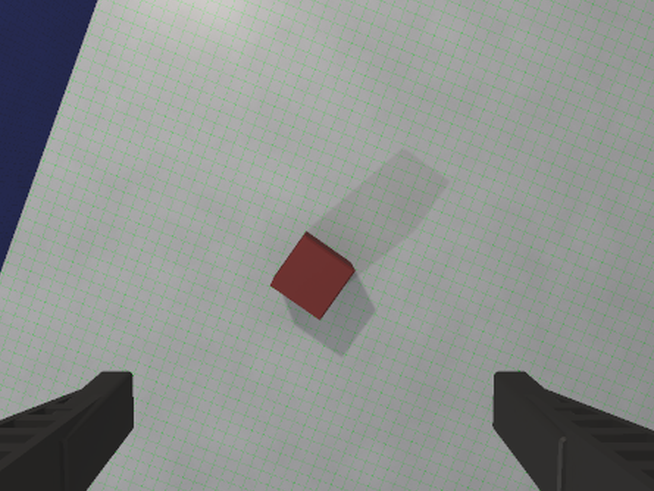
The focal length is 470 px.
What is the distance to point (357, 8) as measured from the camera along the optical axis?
1.136 ft

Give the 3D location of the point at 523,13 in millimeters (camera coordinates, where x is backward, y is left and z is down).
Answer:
(-350, -147, -174)

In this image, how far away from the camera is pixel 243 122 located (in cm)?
35.3

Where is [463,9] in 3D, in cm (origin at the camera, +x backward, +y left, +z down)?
(-34.8, -10.2, -17.7)

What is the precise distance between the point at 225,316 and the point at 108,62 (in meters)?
0.21

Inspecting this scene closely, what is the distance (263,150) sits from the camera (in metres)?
0.36

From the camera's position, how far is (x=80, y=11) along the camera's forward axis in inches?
30.82

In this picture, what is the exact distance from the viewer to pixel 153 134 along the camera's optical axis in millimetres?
352

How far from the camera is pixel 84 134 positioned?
35.1 centimetres

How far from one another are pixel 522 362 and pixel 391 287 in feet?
0.39

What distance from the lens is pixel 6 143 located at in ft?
2.43

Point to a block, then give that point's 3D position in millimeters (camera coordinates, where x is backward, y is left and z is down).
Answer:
(313, 275), at (-325, 10, 20)

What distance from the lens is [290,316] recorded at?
371mm

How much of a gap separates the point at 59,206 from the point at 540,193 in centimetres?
36.9
